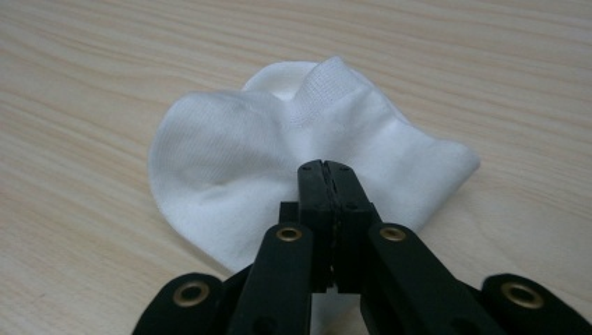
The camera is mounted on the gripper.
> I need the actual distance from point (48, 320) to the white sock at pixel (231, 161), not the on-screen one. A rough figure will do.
9 centimeters
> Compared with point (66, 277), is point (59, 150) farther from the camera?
yes
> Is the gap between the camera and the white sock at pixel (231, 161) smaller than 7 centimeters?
no
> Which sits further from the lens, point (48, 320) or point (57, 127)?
point (57, 127)
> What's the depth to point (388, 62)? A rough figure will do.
15 centimeters
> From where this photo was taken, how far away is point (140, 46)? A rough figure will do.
17 centimeters
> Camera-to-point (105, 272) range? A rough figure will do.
11 centimeters
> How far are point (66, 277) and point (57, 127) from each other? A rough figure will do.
7 centimeters
